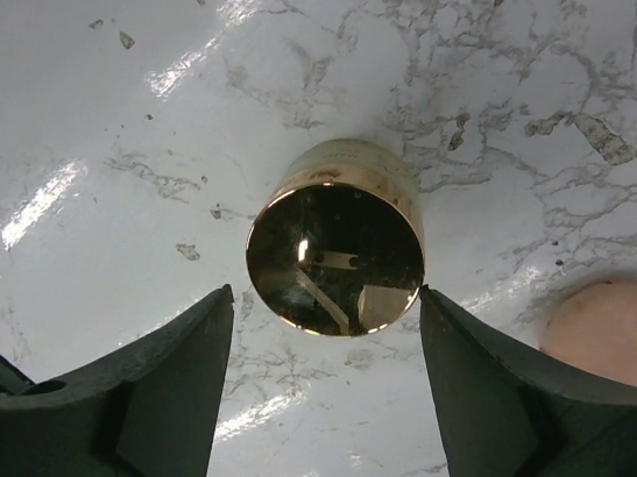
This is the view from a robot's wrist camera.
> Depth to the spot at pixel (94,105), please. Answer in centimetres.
17.7
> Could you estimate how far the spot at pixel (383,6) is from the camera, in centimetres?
14.6
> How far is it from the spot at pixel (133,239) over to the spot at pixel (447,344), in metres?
0.148
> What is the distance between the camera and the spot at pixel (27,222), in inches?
8.2
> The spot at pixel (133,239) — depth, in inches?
8.0
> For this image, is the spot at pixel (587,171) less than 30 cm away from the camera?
yes
